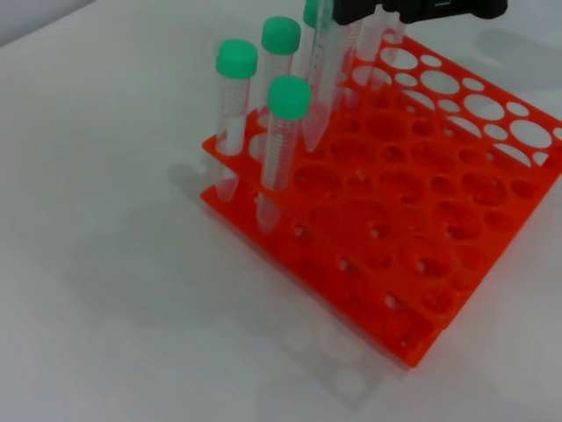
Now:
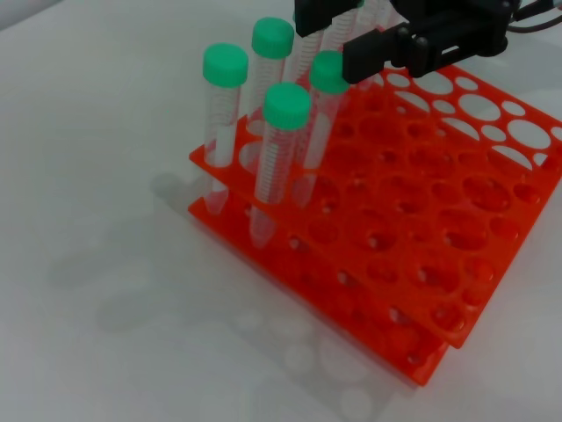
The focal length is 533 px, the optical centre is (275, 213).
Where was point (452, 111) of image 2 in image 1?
[457, 110]
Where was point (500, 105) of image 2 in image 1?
[505, 105]
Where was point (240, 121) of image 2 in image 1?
[250, 114]
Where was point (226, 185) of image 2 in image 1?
[236, 172]
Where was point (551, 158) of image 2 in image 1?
[551, 157]
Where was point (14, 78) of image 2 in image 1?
[43, 70]
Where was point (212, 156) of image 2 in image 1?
[223, 146]
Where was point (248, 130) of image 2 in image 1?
[258, 123]
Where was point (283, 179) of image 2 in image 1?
[287, 168]
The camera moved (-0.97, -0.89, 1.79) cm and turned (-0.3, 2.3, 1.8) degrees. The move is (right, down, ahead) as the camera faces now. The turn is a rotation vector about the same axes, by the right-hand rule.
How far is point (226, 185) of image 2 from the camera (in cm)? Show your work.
In image 1: (236, 172)
Lens distortion: small
Without the rotation = (236, 172) rotated by (0.3, -2.3, -1.8) degrees = (213, 171)
Shift in y = 171 − 185 = -14 px
Pixels from centre = 171 − 213 = -42 px
Depth = (focal length × move down − pixels from centre × move ahead) / shift = (533 × (-0.89) − (-42) × 1.79) / (-14) = (-474.37 − (-75.18)) / (-14) = -399.19 / (-14) = 28.5 cm
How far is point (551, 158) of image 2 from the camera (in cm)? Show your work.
In image 1: (551, 157)
Lens distortion: small
Without the rotation = (551, 157) rotated by (0.3, -2.3, -1.8) degrees = (523, 147)
Shift in x = 523 − 551 = -28 px
Pixels from centre = 523 − 275 = 248 px
Depth = (focal length × move right − pixels from centre × move ahead) / shift = (533 × (-0.97) − 248 × 1.79) / (-28) = (-517.01 − 443.92) / (-28) = -960.93 / (-28) = 34.3 cm
